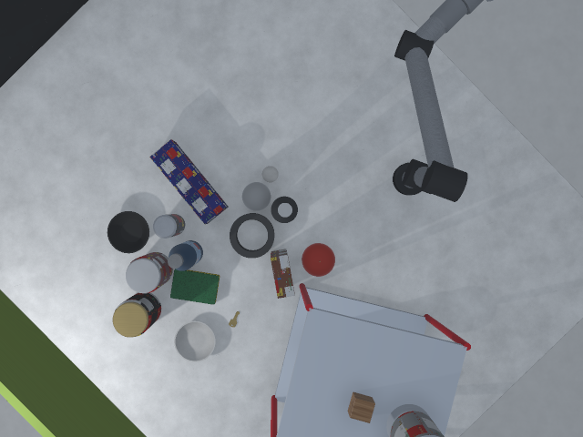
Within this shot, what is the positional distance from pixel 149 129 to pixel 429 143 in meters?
0.681

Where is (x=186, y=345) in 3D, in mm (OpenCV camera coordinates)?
(-259, 312, 1442)

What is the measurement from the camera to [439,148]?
44.52 inches

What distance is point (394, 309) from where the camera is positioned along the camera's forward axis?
56.82 inches

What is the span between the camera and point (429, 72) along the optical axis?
4.031 feet

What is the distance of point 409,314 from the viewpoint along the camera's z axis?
1.444 meters

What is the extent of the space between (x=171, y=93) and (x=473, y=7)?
0.715 metres

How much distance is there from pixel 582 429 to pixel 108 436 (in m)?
1.773

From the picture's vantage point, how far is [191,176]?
4.492 ft

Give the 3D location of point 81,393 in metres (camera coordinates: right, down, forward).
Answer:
(-0.553, 0.461, 1.537)

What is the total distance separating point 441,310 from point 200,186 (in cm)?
66.2

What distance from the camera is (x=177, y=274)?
55.80 inches

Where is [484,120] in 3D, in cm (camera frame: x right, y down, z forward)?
(47.2, -24.0, 145.6)

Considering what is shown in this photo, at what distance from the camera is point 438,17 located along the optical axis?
125.7cm

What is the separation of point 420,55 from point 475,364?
0.762 metres

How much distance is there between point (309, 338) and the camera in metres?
1.145

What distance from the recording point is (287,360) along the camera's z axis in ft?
4.720

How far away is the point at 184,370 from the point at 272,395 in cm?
22.7
